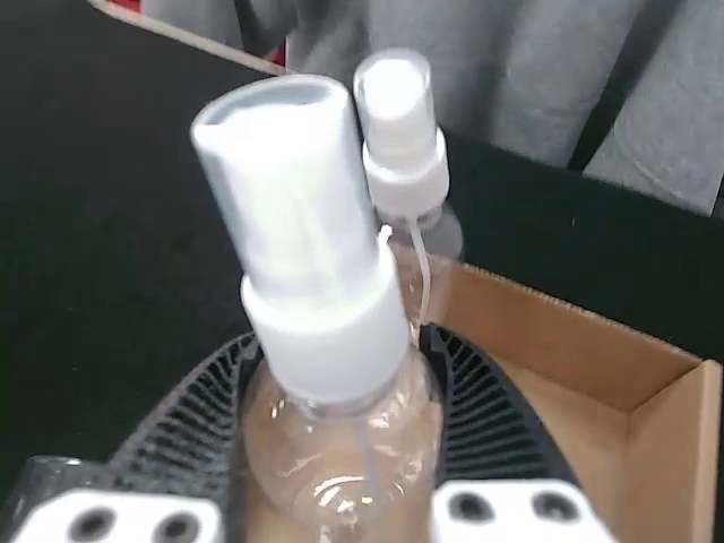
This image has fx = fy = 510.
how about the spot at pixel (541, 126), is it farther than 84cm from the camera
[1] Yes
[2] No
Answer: 2
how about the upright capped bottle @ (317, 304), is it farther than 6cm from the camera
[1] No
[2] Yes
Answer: 2
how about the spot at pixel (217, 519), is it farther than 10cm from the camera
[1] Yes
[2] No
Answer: 2
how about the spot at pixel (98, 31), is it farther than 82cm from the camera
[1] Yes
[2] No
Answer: 2
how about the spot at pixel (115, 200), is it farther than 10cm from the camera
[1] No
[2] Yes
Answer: 2
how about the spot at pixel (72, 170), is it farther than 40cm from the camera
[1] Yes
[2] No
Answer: 2
